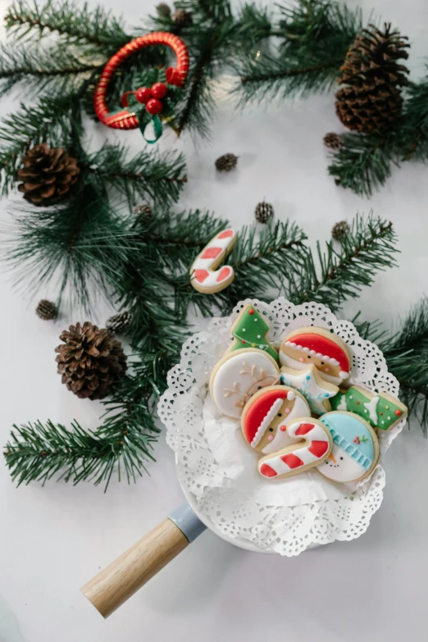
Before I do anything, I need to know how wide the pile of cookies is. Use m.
0.158
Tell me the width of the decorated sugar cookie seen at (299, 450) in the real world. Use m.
0.042
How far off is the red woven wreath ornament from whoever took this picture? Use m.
0.859
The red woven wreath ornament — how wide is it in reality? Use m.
0.070
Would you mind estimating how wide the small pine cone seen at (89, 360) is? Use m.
0.061
